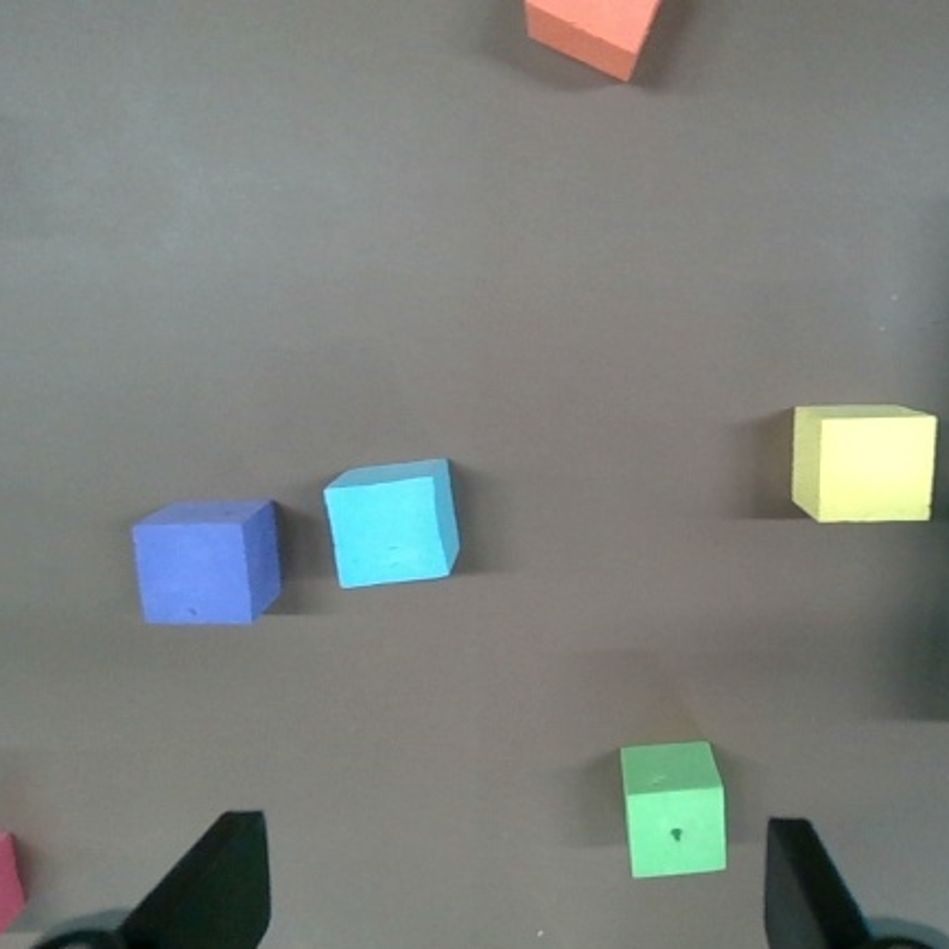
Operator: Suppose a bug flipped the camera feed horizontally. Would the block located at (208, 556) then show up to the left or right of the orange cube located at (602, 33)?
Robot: Right
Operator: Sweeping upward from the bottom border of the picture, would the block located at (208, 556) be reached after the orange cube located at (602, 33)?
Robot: No
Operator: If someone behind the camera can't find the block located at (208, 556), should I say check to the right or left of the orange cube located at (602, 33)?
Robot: Left
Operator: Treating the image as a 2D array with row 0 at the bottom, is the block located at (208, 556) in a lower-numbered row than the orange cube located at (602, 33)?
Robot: Yes
